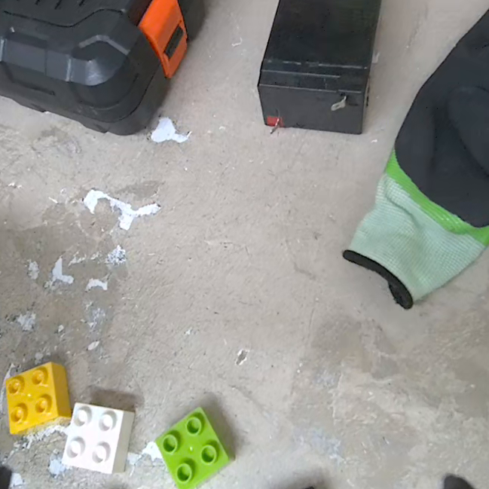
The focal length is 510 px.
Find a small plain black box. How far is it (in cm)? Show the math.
Location: (324, 50)
Edges: (268, 39), (372, 54)
Apparent span = √((372 - 268)² + (54 - 39)²) = 105 px
Real span ≈ 6.8 cm
Distance = focal length × real span / apparent span = 510 × 6.8 / 105 = 33.0 cm
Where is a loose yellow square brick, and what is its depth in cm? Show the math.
Location: (36, 395)
Edges: (6, 403), (68, 392)
Apparent span = √((68 - 6)² + (403 - 392)²) = 63 px
Real span ≈ 3.8 cm
Distance = focal length × real span / apparent span = 510 × 3.8 / 63 = 30.8 cm
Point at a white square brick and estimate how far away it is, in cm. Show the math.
Location: (96, 436)
Edges: (66, 433), (123, 443)
Apparent span = √((123 - 66)² + (443 - 433)²) = 58 px
Real span ≈ 3.5 cm
Distance = focal length × real span / apparent span = 510 × 3.5 / 58 = 30.8 cm
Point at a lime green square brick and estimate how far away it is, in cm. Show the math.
Location: (194, 449)
Edges: (166, 466), (219, 436)
Apparent span = √((219 - 166)² + (466 - 436)²) = 61 px
Real span ≈ 3.3 cm
Distance = focal length × real span / apparent span = 510 × 3.3 / 61 = 27.6 cm
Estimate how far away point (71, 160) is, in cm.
39.8
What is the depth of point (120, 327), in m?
0.339
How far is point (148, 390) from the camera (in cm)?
32.0
